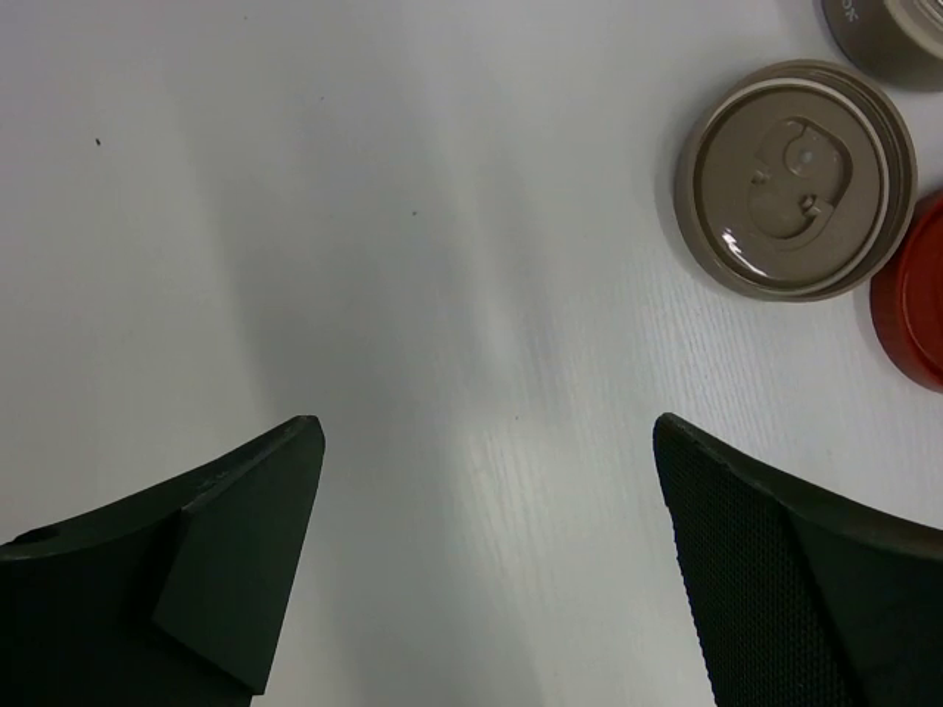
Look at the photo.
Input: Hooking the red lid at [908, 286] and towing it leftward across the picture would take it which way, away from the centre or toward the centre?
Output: toward the centre
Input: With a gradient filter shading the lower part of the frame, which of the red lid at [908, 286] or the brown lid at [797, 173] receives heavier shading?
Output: the red lid
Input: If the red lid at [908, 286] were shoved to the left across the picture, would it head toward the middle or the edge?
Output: the middle
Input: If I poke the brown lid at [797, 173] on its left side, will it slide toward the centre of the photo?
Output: no
